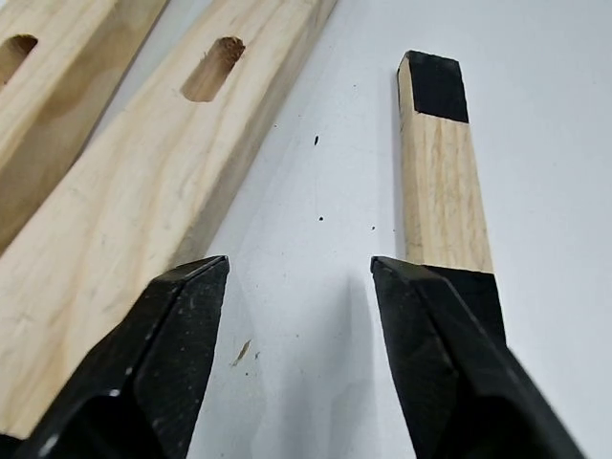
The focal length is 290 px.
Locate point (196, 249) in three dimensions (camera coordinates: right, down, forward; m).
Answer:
(-0.037, 0.000, 0.102)

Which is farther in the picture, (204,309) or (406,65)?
(406,65)

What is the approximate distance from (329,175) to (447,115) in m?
0.061

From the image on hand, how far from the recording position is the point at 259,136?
12.5 centimetres

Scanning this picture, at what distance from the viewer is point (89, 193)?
94 millimetres

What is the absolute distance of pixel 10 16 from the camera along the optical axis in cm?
11.6

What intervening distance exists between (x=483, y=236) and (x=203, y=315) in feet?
0.346

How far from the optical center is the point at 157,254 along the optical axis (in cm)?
8.9

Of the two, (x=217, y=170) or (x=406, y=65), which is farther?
(x=406, y=65)

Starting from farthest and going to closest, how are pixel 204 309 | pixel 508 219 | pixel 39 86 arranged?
pixel 508 219 → pixel 39 86 → pixel 204 309

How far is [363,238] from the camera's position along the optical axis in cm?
12.2

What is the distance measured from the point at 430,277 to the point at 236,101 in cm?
9.6

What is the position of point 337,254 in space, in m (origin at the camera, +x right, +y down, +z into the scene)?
(0.014, 0.003, 0.118)

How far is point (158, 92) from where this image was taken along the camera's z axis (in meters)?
0.112

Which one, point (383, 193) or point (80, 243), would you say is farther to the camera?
point (383, 193)

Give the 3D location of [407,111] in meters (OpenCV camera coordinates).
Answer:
(0.050, -0.065, 0.137)

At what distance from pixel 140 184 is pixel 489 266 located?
0.418 feet

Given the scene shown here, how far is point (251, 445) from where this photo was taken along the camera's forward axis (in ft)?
0.300

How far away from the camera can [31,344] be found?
0.077 meters

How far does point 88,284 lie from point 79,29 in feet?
0.364

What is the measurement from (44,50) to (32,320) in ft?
0.352

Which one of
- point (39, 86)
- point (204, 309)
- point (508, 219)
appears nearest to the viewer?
point (204, 309)

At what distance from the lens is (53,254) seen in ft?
0.281
